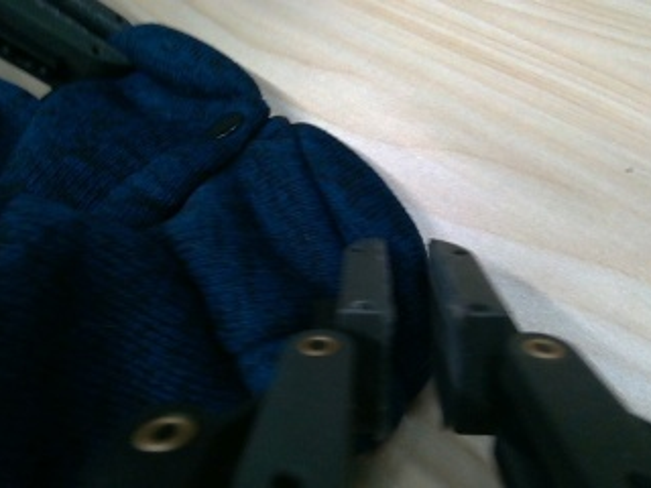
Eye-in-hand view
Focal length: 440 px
Operator: Which is farther away in this picture, the surface at 515,74 or the surface at 580,334? Answer in a sentence.
Robot: The more distant is the surface at 515,74.
Operator: From where the camera stands, is the surface at 25,78 or the surface at 627,159 closer? Answer in a sentence.
Robot: It looks like the surface at 627,159 is nearer.
Operator: From the camera, how far is the surface at 139,184? Tell me briefly.
Robot: Maybe 0.101 m.
Operator: Can you tell me which is farther away, the surface at 391,21 or the surface at 556,179? Tell me briefly.
Robot: Looks like the surface at 391,21.
Operator: What is the distance between the surface at 627,159 and the surface at 580,334, measured point to point? Answer in a sentence.
Robot: I'd say 0.054 m.
